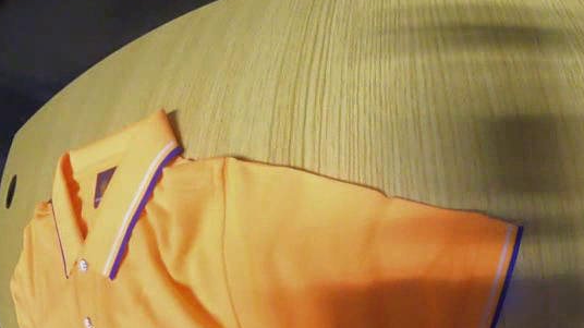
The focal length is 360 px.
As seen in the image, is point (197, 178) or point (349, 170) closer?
point (349, 170)

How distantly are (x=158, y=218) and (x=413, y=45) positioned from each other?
0.175 metres

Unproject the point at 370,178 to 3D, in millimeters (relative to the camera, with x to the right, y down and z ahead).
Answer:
(35, 7, 152)

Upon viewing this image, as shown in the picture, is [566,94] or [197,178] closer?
[566,94]

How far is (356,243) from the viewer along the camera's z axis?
144 mm

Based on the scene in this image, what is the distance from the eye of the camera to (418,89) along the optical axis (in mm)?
161

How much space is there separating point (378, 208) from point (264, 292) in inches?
2.73

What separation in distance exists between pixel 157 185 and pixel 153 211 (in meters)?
0.018

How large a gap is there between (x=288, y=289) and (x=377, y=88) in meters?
0.117

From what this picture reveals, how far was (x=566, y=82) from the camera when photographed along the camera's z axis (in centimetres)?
13.0

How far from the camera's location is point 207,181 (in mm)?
184

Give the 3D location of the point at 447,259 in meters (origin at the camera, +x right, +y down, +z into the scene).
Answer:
(0.061, 0.044, 0.125)

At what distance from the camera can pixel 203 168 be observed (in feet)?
0.625

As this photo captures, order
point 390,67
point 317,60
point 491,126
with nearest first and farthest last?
1. point 491,126
2. point 390,67
3. point 317,60

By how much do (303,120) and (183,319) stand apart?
0.129 m

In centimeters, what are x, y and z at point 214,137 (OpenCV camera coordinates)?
(-4.7, -1.8, 20.6)

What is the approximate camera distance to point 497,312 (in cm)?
10.7

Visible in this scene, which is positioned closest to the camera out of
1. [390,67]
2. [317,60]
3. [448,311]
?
[448,311]

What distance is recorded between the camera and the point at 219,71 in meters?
0.231

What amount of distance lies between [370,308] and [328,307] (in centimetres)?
1.9

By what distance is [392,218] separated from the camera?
14.1 cm

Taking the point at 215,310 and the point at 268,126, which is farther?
the point at 268,126

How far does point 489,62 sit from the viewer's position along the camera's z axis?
5.94 inches
